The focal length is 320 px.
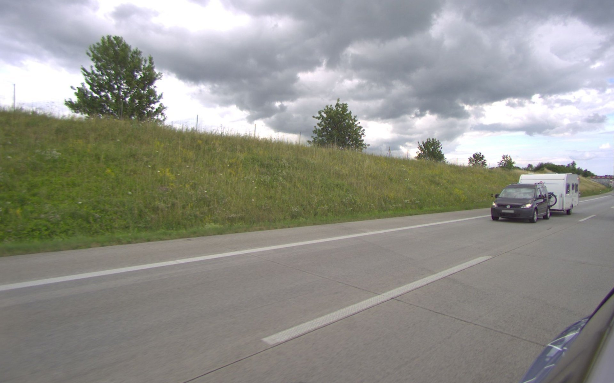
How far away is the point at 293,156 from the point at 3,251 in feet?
59.2

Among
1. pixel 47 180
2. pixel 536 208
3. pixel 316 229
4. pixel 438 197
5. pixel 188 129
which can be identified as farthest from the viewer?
pixel 438 197

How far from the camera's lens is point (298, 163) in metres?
23.3

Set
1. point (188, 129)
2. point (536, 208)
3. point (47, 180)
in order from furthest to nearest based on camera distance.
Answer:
1. point (188, 129)
2. point (536, 208)
3. point (47, 180)

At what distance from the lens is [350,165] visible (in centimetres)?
2816

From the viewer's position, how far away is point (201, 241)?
8571mm

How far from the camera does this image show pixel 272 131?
2685 centimetres

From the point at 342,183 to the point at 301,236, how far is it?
43.5 feet

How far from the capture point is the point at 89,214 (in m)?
11.1

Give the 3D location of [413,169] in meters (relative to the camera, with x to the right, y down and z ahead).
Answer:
(12.41, -1.93, 35.54)

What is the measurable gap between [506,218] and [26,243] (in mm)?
18298

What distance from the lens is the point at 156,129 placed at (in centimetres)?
2025

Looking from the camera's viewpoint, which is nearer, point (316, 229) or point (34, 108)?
point (316, 229)

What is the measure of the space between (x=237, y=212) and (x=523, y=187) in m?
15.5

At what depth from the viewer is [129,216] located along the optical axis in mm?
11873

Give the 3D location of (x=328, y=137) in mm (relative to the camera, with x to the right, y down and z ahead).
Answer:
(3132, -5959, 38752)

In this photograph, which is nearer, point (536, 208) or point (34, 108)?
point (536, 208)

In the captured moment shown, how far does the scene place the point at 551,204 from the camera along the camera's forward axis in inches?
637

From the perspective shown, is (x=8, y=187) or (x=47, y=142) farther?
(x=47, y=142)

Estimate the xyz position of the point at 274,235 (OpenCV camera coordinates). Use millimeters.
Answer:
(-876, 1403, 9716)

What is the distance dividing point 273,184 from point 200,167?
4.16 meters

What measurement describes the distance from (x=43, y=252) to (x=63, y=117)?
13335 millimetres

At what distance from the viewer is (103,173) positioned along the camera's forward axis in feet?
45.4
